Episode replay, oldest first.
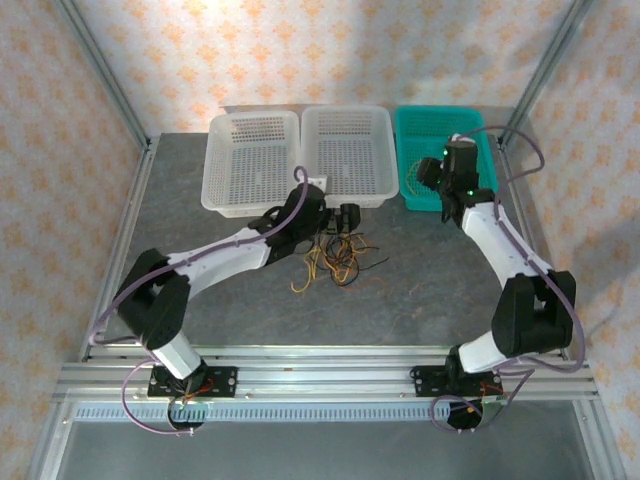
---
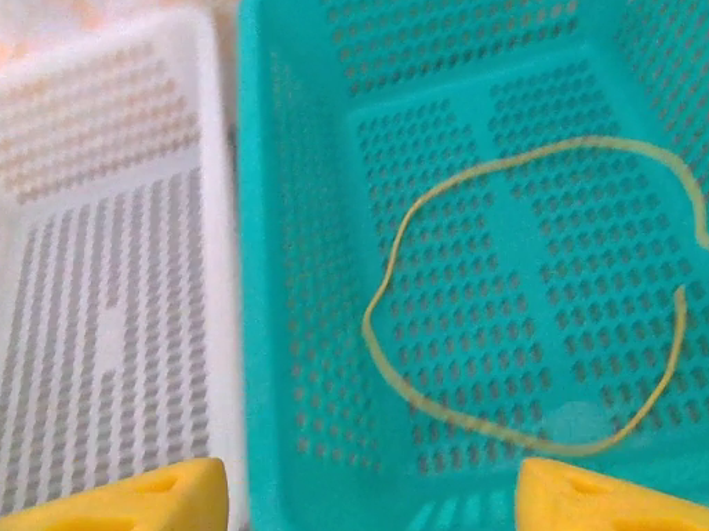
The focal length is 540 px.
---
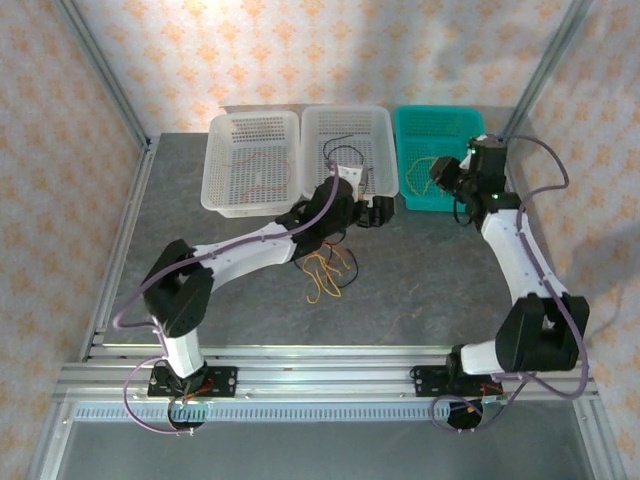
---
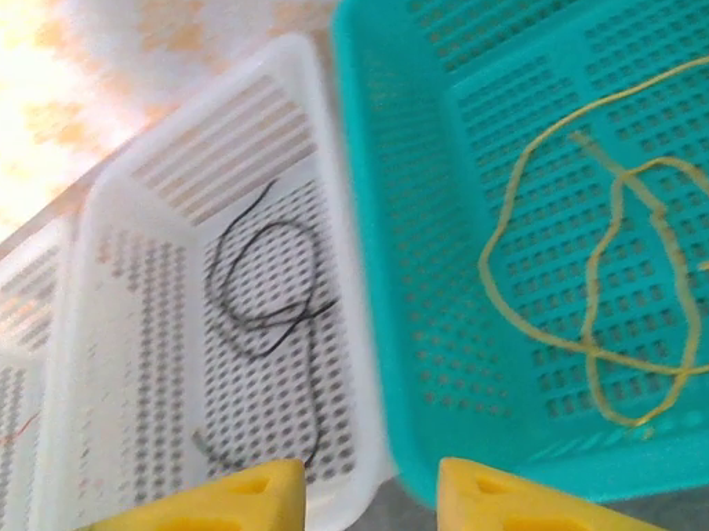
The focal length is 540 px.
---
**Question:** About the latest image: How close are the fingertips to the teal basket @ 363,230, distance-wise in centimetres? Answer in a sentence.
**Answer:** The gap is 20.2 cm.

